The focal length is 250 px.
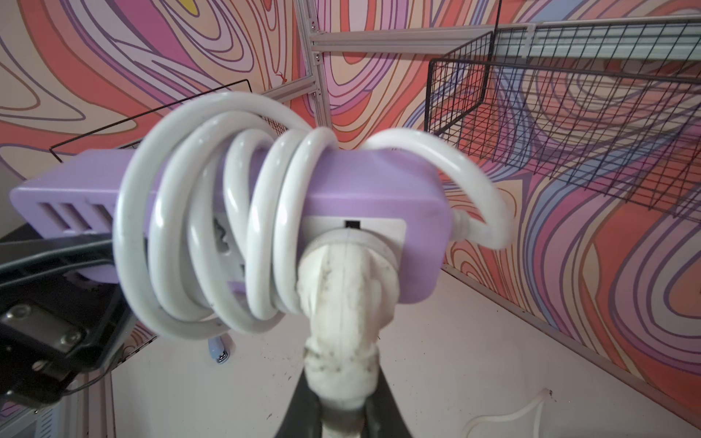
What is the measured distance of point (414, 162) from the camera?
88 millimetres

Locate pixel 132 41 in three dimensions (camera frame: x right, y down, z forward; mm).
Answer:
(-354, -284, 421)

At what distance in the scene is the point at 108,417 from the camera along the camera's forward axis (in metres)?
0.477

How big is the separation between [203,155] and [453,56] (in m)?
0.450

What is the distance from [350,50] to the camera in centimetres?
52.1

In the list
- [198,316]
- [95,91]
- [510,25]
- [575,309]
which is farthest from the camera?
[575,309]

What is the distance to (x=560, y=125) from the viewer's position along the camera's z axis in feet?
1.167

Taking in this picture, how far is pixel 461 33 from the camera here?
369 millimetres

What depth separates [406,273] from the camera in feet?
0.281

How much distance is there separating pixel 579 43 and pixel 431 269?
0.365 meters

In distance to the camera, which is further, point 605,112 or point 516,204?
point 516,204

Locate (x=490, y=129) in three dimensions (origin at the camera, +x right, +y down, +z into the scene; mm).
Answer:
(267, -146, 429)

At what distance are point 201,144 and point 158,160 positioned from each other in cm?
1.3

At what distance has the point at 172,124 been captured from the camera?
0.250 ft

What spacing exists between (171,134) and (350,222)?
61 mm

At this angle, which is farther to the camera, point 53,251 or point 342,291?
point 53,251

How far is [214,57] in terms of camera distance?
0.505m

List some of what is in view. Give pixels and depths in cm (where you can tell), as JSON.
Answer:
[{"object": "white cord", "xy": [171, 228]}, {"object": "white plug", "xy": [341, 303], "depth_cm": 6.2}]
